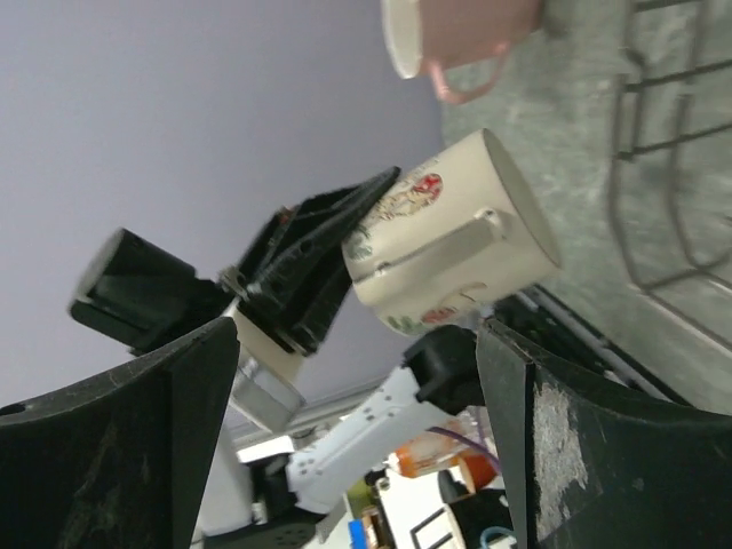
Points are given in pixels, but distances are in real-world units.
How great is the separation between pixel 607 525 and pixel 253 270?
252 millimetres

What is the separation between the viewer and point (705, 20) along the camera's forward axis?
0.24 metres

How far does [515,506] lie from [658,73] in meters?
0.28

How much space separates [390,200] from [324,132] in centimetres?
38.2

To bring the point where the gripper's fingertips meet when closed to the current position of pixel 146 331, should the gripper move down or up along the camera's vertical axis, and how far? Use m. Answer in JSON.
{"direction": "down", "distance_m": 0.026}

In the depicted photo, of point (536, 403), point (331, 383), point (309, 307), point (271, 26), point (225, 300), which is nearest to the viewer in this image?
point (536, 403)

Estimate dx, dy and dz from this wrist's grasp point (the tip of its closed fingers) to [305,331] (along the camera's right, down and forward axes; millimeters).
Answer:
(-39, 20, 130)

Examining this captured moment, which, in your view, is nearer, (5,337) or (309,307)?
(309,307)

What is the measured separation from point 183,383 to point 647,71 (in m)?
0.32

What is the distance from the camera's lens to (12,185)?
55.9 centimetres

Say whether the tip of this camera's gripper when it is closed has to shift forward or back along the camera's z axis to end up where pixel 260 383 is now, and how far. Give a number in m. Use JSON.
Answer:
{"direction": "forward", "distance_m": 0.083}

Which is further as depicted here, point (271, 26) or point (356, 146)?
point (356, 146)

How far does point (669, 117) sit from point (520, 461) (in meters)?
0.27

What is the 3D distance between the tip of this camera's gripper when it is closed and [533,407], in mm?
68

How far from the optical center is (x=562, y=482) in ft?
0.26

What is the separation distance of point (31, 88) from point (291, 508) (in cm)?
56.6

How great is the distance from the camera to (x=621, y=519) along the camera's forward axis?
0.07 metres

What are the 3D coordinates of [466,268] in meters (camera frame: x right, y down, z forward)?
(0.051, -0.002, 0.254)

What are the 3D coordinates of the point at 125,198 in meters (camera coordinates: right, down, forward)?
(-0.333, -0.097, 0.597)

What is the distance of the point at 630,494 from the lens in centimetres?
6.0

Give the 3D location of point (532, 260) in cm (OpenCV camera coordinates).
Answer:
(8.8, -0.6, 24.9)

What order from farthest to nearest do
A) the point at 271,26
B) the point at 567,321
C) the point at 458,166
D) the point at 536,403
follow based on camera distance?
1. the point at 271,26
2. the point at 567,321
3. the point at 458,166
4. the point at 536,403

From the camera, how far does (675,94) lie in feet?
0.88

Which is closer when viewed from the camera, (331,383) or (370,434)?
(370,434)

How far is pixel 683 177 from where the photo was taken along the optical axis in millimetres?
280

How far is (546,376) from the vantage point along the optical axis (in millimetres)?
92

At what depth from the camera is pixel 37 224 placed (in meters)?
0.59
